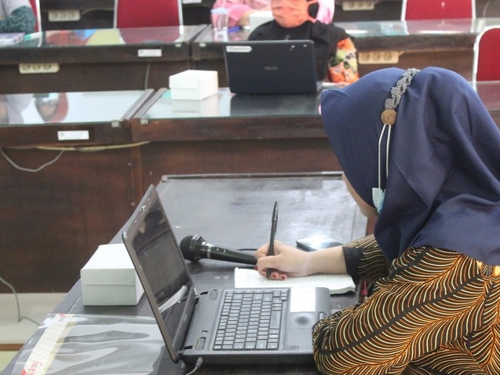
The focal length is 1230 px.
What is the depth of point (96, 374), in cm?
192.3
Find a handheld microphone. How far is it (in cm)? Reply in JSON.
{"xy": [211, 252], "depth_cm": 231.6}
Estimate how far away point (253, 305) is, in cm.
208.5
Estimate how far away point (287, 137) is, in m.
3.309
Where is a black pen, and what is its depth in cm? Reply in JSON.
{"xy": [272, 236], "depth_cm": 229.2}
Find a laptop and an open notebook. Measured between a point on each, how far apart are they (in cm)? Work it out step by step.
Laptop: pixel (203, 309), depth ≈ 209.2 cm
Open notebook: pixel (293, 282), depth ≈ 221.7 cm
Offset across the image ≈ 16.1 cm
Depth offset = 221.7 - 209.2 = 12.5 cm
Distance = √(offset across the image² + depth offset²) = √(16.1² + 12.5²) = 20.4 cm
